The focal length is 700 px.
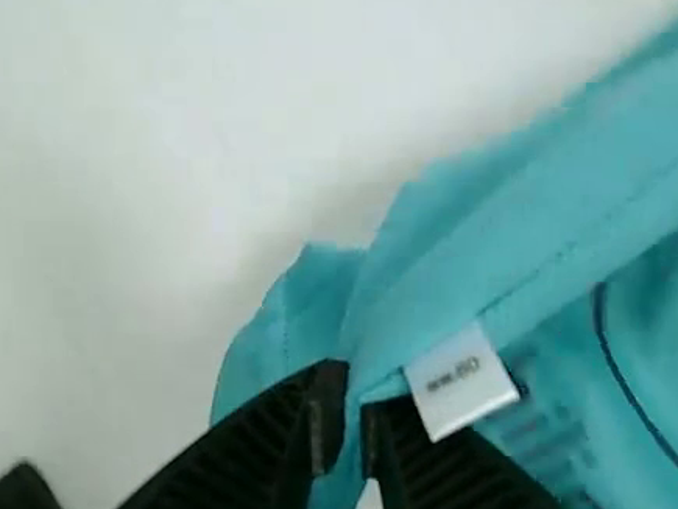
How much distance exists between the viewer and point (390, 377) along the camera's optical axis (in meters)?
0.118

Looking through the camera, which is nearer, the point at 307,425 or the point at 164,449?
the point at 307,425

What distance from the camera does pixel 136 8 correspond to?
0.226m

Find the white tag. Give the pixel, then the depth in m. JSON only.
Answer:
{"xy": [459, 383], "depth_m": 0.110}

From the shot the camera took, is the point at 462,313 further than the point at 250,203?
No

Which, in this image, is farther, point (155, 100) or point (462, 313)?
point (155, 100)

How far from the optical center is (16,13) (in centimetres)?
24.3

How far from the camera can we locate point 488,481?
9.4cm

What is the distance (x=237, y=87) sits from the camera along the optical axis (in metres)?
0.214

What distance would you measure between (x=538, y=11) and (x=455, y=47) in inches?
0.90

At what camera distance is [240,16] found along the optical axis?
21.2cm

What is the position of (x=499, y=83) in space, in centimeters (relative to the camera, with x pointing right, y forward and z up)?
(4.2, 18.5, 4.5)

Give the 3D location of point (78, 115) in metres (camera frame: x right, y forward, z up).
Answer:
(-0.083, 0.235, 0.044)

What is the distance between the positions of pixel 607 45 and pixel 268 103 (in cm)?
9.5

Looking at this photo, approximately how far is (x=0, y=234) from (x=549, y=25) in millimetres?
190

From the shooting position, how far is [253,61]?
212mm

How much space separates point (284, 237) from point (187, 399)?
2.42 inches

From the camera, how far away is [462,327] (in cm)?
11.9
